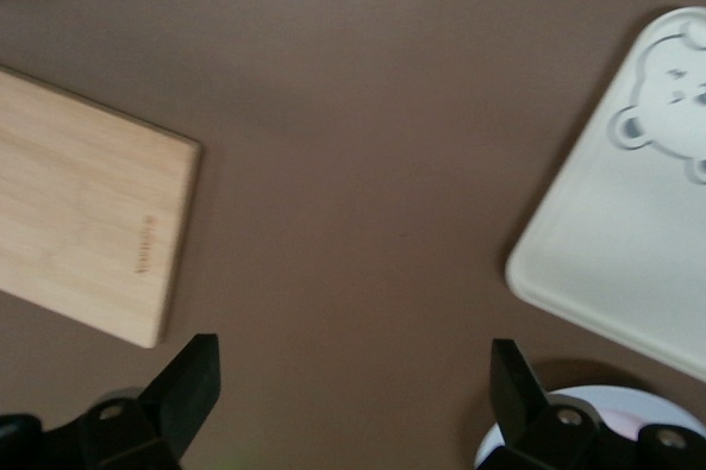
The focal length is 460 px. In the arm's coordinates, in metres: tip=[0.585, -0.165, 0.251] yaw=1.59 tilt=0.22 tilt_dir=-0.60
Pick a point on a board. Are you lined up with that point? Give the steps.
Board: at (97, 181)
Spot straight below the gripper: (410, 183)
Gap right in the picture ≈ -0.299 m
Gap up in the picture ≈ 0.000 m
Picture right, in the arm's axes = (cos(yaw), sin(yaw)) = (cos(1.59), sin(1.59)) = (-0.019, 1.000)
Picture up, in the arm's axes = (-sin(yaw), cos(yaw)) = (-1.000, -0.019)
Move = gap right × picture right + gap up × picture up = -0.299 × (-0.019, 1.000) + 0.000 × (-1.000, -0.019) = (0.006, -0.299) m
New position = tip + move = (0.585, -0.165) + (0.006, -0.299) = (0.591, -0.464) m
Length of the move = √(0.006² + (-0.299)²) = 0.299 m
Lined up (within 0.02 m)? 0.299 ≥ 0.02, so no
